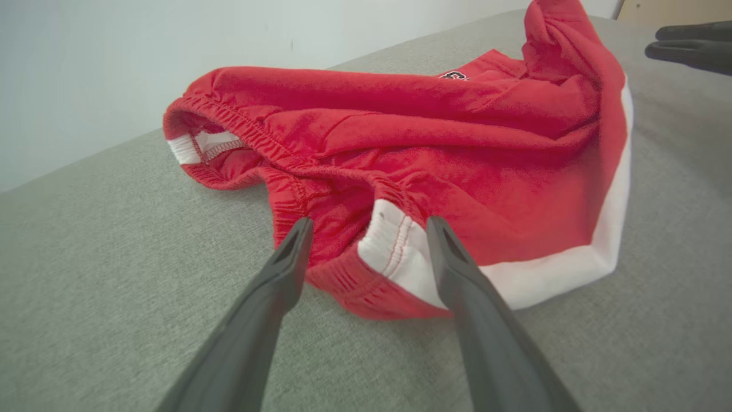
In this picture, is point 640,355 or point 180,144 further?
point 180,144

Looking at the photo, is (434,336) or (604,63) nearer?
(434,336)

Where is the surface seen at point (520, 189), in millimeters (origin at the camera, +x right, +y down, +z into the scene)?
(88, -17, 160)

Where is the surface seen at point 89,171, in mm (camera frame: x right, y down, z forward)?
(-254, -43, 242)

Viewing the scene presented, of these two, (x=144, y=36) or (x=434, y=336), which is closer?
(x=434, y=336)

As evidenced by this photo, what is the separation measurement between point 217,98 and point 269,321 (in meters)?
0.160

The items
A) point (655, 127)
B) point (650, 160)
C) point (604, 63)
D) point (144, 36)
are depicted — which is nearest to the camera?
point (604, 63)

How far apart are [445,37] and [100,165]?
45.7 centimetres

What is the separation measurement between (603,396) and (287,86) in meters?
0.228

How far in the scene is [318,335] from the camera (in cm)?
12.7

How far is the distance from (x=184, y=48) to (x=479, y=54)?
41.7cm

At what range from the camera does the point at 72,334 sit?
0.436 ft

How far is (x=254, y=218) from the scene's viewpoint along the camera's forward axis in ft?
0.571

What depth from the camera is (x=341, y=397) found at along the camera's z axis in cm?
11.2

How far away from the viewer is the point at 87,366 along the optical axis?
0.123 metres

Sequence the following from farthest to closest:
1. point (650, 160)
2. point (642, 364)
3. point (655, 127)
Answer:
point (655, 127) → point (650, 160) → point (642, 364)

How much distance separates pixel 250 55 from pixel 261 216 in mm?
407

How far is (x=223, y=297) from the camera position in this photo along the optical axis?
0.141 m

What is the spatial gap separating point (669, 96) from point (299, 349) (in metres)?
0.386

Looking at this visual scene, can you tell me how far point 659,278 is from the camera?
0.138 metres

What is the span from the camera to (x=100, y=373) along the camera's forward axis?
12.1cm

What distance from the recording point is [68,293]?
149 millimetres

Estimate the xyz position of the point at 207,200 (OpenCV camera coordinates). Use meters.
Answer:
(-0.109, -0.012, 0.188)
